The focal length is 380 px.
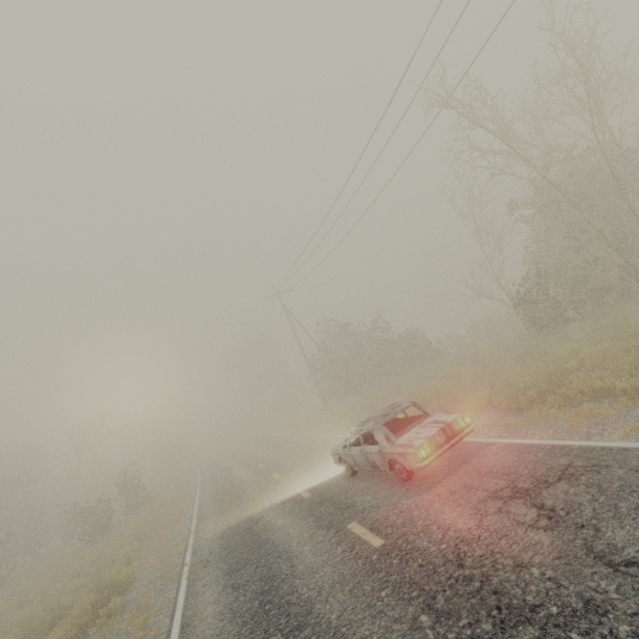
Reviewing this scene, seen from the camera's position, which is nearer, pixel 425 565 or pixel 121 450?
pixel 425 565

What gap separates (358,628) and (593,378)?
733 cm

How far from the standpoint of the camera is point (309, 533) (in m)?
7.92

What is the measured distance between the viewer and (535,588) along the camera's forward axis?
358 cm

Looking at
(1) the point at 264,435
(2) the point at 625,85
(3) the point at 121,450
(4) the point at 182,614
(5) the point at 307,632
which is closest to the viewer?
(5) the point at 307,632

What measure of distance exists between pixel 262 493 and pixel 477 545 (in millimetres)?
10633

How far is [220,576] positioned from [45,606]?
10513 millimetres

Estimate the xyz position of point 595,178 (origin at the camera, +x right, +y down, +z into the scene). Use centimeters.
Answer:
(1133, -569, 1544)

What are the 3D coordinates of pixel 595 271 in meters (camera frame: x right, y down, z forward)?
(10.94, -1.82, 14.67)

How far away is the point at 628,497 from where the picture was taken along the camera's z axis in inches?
166

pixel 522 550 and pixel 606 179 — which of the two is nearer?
pixel 522 550

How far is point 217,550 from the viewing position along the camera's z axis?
10198mm

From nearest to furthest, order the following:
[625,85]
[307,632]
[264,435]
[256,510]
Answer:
[307,632] → [256,510] → [625,85] → [264,435]

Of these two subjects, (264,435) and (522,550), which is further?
(264,435)

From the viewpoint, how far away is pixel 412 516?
6.35 m

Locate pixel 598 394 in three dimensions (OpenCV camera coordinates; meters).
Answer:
(6.22, 1.70, 8.05)

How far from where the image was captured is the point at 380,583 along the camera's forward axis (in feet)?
16.3

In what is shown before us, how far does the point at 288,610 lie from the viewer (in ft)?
18.0

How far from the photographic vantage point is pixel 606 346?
36.4ft

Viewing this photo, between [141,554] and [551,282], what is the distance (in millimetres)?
20156

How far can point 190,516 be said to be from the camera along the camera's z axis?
17806 mm

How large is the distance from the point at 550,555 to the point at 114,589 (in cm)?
1312
